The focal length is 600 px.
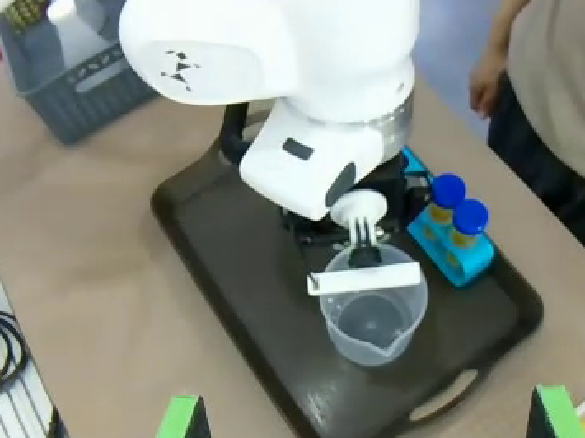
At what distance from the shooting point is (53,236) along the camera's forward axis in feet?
2.388

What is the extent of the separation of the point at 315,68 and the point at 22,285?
546 millimetres

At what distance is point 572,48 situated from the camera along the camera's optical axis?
1.940 ft

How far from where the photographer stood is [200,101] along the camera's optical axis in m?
0.341

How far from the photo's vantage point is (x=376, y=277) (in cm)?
39.2

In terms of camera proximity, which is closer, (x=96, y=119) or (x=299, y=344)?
(x=299, y=344)

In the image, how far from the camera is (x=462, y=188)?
1.800 feet

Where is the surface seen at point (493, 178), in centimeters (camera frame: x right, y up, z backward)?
(23.7, 4.9, -68.2)

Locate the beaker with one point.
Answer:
(374, 315)

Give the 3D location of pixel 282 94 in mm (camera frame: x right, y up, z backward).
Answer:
(-7, 73, -346)

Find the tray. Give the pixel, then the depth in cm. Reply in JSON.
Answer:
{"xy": [246, 325], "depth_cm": 63.7}

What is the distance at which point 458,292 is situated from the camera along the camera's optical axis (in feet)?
2.042

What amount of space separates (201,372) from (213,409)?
0.042m

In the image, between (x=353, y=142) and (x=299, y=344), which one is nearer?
(x=353, y=142)

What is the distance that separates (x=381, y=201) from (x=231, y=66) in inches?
5.70

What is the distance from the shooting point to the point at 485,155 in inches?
27.48

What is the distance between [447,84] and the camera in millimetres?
1875

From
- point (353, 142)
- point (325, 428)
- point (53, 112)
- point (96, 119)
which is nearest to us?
point (353, 142)

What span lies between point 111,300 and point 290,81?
1.445 ft
